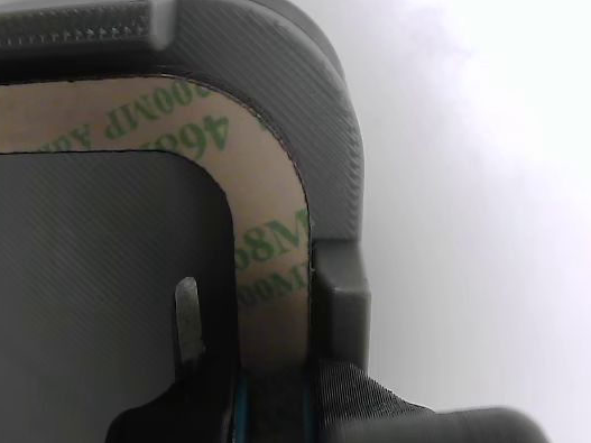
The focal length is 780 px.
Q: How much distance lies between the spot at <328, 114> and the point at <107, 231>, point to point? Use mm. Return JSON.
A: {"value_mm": 45}
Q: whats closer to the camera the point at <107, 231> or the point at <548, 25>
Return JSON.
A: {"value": "point at <107, 231>"}
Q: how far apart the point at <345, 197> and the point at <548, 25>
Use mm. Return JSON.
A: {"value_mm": 80}
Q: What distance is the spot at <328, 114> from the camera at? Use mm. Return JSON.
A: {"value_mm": 129}
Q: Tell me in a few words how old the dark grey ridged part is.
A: Can't tell from the photo.
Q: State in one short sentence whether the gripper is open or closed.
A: The gripper is at least partly open, with a gap between its fingers.
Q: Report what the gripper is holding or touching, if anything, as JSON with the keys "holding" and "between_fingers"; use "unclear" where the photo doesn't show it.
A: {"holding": "unclear", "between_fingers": "tan strip"}
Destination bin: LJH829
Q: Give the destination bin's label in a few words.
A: LJH829
